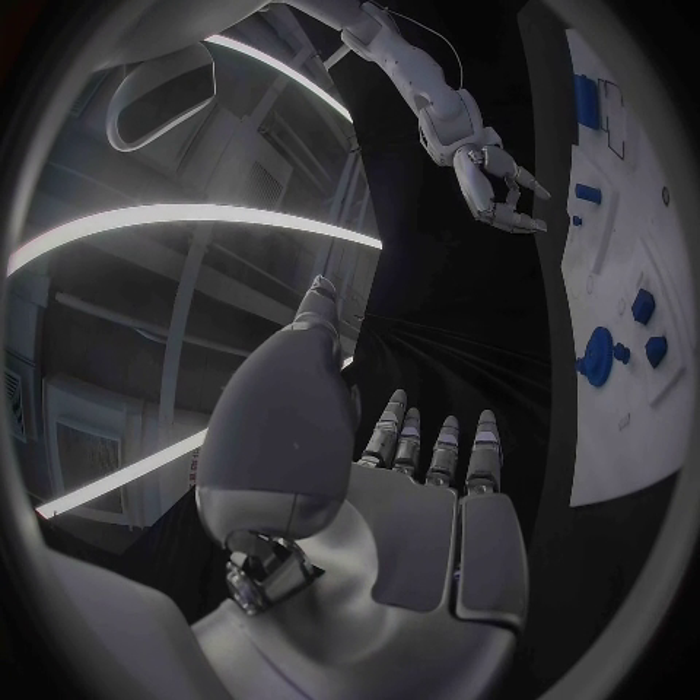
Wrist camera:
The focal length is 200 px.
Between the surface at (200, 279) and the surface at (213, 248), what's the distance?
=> roughly 0.31 meters
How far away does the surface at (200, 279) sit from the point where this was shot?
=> roughly 1.69 meters
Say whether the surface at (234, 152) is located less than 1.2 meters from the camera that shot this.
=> no
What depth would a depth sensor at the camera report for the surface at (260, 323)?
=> roughly 2.28 meters
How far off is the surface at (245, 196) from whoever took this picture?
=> roughly 1.95 meters
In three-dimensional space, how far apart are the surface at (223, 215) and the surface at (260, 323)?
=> roughly 1.26 meters
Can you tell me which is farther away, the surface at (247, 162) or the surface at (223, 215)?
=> the surface at (247, 162)
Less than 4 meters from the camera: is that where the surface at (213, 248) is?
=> yes
